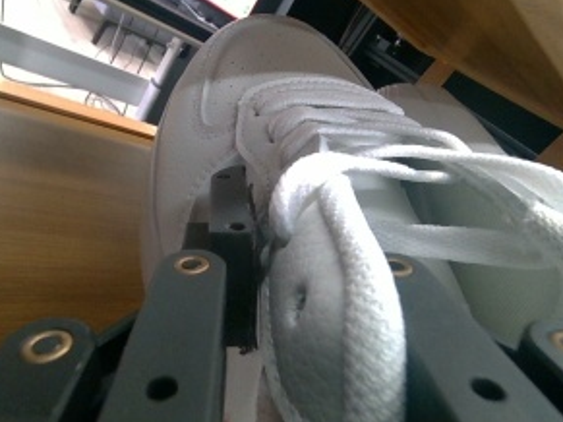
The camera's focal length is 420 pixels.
The spot at (382, 388) is how far from the spot at (447, 60)? Give it in mm. Answer in JSON.

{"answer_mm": 380}

is the camera less than 30 mm away from the spot at (26, 339)
Answer in JSON.

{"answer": false}

does the spot at (447, 60) sit further than 500 mm away from the lens
Answer in JSON.

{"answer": false}

farther from camera: the spot at (306, 368) than the spot at (64, 64)? Answer in JSON.

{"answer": false}

From the viewpoint of this shot, is the spot at (438, 407) under 110 mm away? Answer in JSON.

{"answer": true}

Which one is closer up, the spot at (382, 388) or the spot at (130, 0)? Answer in JSON.

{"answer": "spot at (382, 388)"}

